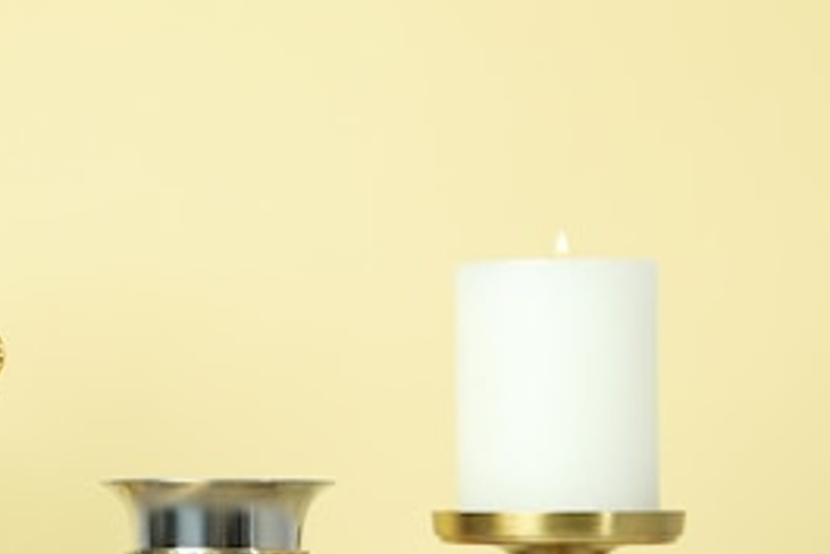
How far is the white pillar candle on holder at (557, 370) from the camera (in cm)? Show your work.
Edges: (557, 257), (557, 514)
True size ≈ 9.0 cm
Size in the image = 514 − 257 = 257 px
Focal length ≈ 4460 px
Depth = focal length × true size / size in the image = 4460 × 9.0 / 257 = 156.2 cm
